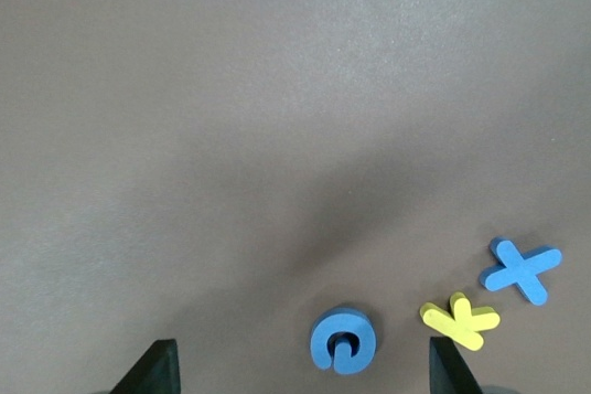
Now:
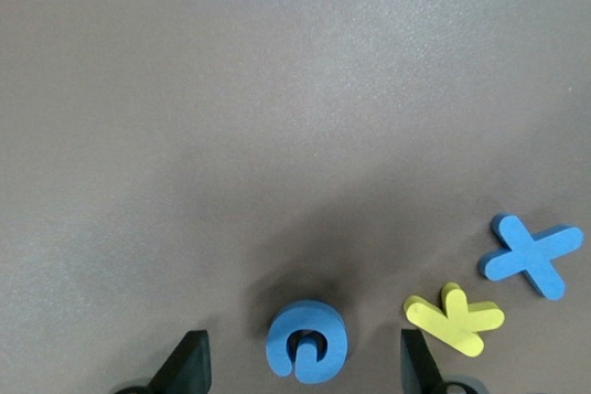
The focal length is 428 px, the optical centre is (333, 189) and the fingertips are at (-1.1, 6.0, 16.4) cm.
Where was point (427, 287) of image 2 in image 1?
[438, 295]
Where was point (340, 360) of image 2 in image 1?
[370, 354]
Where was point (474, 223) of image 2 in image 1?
[475, 244]
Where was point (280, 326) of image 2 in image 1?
[322, 329]
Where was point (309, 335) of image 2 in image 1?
[344, 336]
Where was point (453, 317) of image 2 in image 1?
[460, 319]
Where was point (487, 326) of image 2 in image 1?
[486, 326]
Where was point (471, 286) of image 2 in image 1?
[473, 295]
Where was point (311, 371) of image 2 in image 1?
[347, 364]
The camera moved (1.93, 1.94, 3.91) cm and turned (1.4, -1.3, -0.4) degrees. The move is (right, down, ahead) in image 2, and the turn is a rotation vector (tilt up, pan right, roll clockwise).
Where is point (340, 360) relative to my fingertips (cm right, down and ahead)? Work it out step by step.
Same point in image 1: (370, 354)
Lens distortion: small
Without the rotation = (370, 354) rotated by (-1.4, 1.3, 0.4) degrees = (379, 367)
Parallax in x = 379 - 340 = 39 px
Pixels from centre = 379 - 333 = 46 px
Depth = (focal length * move right - pixels from centre * move ahead) / parallax = (428 * 1.93 - 46 * 3.91) / 39 = (826.04 - 179.86) / 39 = 646.18 / 39 = 16.6 cm
Right of the camera = (x - centre x) * depth / focal length = (340 - 333) * 16.6 / 428 = 0.3 cm
Down from the camera = (y - centre y) * depth / focal length = (360 - 189) * 16.6 / 428 = 6.6 cm
From the fingertips = (right, down, depth) - fingertips = (0.3, 6.6, 16.6) - (-1.1, 6.0, 16.4) = (1.4, 0.6, 0.2) cm
Would closing now pinch that exact spot? yes
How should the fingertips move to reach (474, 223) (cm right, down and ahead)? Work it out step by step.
Same point in image 1: (475, 244)
Lens distortion: small
Without the rotation = (475, 244) rotated by (-1.4, 1.3, 0.4) degrees = (486, 256)
Parallax in y = 256 - 223 = 33 px
Pixels from centre = 256 - 189 = 67 px
Depth = (focal length * move down - pixels from centre * move ahead) / parallax = (428 * 1.94 - 67 * 3.91) / 33 = (830.32 - 261.97) / 33 = 568.35 / 33 = 17.2 cm
Right of the camera = (x - centre x) * depth / focal length = (474 - 333) * 17.2 / 428 = 5.7 cm
Down from the camera = (y - centre y) * depth / focal length = (223 - 189) * 17.2 / 428 = 1.4 cm
From the fingertips = (right, down, depth) - fingertips = (5.7, 1.4, 17.2) - (-1.1, 6.0, 16.4) = (6.8, -4.6, 0.8) cm
Would closing now pinch that exact spot? no
